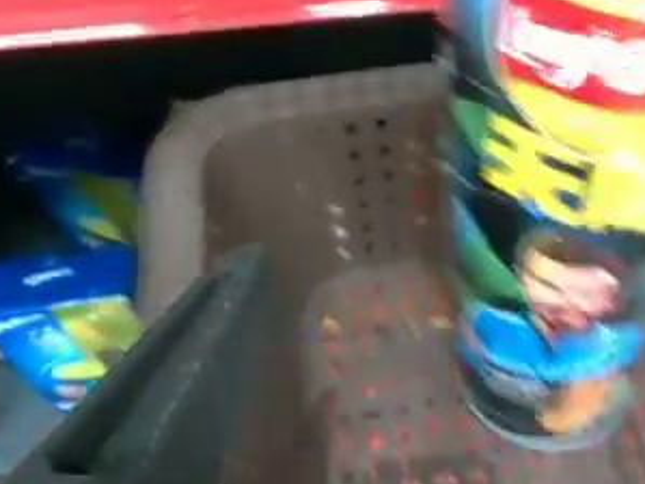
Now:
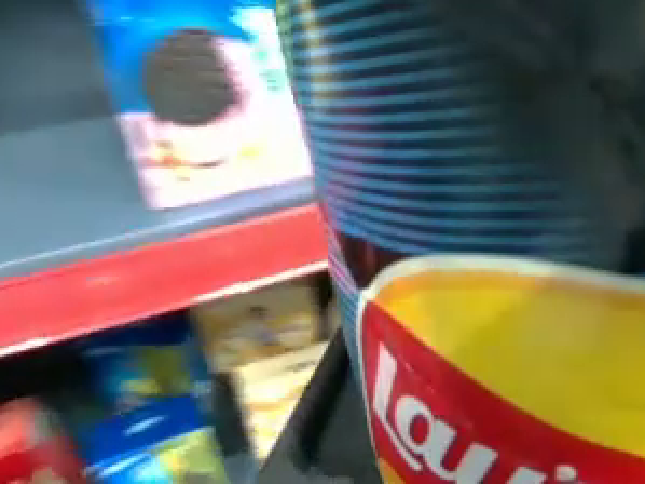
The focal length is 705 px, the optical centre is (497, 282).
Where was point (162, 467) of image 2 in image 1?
[69, 335]
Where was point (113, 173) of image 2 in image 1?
out of view
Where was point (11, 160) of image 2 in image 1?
out of view
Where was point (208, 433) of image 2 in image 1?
[127, 301]
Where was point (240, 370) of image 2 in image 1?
hidden
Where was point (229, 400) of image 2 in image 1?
hidden
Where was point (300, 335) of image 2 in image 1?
hidden
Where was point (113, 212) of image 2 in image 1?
out of view
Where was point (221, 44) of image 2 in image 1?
out of view
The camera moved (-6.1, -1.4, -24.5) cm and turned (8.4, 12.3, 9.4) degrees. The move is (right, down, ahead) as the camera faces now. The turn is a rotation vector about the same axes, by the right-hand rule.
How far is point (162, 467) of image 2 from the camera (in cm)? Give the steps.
Same point in image 1: (69, 335)
Lens distortion: small
Corrected for the turn = (69, 335) rotated by (-8.4, -12.3, -9.4) degrees = (-165, 560)
Disparity in x = -165 − 162 = -327 px
Pixels from centre = -165 − 497 = -662 px
Depth = (focal length × move right − pixels from centre × move ahead) ÷ disparity = (705 × (-6.1) − (-662) × (-24.5)) ÷ (-327) = (-4300.5 − 16219) ÷ (-327) = -20519.5 ÷ (-327) = 62.8 cm
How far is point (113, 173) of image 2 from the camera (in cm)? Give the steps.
Same point in image 1: out of view, so can't triangulate
Estimated depth ≈ 43.3 cm
